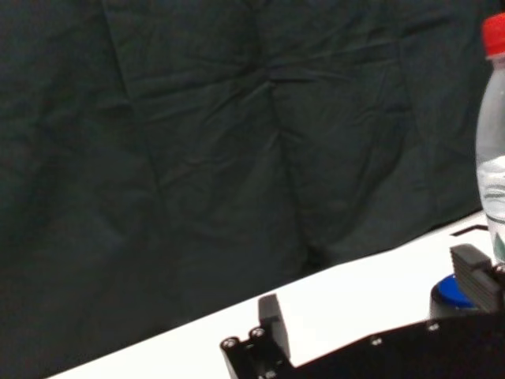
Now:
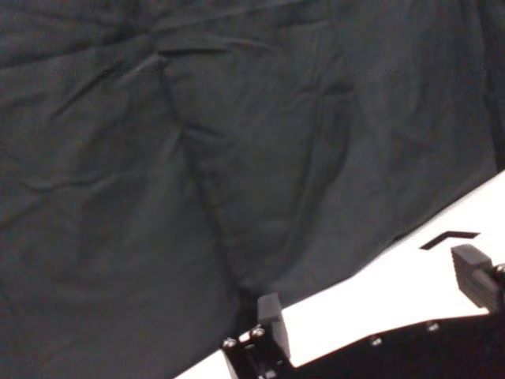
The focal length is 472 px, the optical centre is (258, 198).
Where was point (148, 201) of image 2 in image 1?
[253, 178]
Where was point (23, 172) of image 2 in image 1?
[184, 153]
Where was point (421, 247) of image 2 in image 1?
[451, 234]
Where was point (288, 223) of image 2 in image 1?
[348, 204]
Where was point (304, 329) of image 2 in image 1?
[348, 277]
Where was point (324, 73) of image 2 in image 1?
[387, 97]
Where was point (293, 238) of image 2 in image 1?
[351, 215]
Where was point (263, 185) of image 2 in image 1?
[332, 175]
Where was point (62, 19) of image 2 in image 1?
[214, 61]
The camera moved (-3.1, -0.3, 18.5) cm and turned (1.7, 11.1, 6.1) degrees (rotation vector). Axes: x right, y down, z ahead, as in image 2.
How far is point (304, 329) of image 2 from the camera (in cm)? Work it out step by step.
Same point in image 1: (348, 277)
Lens distortion: small
With the camera's turn undone = (348, 277) rotated by (-1.7, -11.1, -6.1) degrees = (264, 285)
Parallax in y = 285 - 329 = -44 px
Pixels from centre = 285 - 198 = 87 px
Depth = (focal length × move down - pixels from centre × move ahead) / parallax = (472 × (-0.3) - 87 × 18.5) / (-44) = (-141.6 - 1609.5) / (-44) = -1751.1 / (-44) = 39.8 cm
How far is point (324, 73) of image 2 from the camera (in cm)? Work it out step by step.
Same point in image 1: (387, 97)
Lens distortion: small
With the camera's turn undone = (387, 97) rotated by (-1.7, -11.1, -6.1) degrees = (282, 107)
Parallax in x = 282 - 324 = -42 px
Pixels from centre = 282 - 258 = 24 px
Depth = (focal length × move right - pixels from centre × move ahead) / parallax = (472 × (-3.1) - 24 × 18.5) / (-42) = (-1463.2 - 444) / (-42) = -1907.2 / (-42) = 45.4 cm
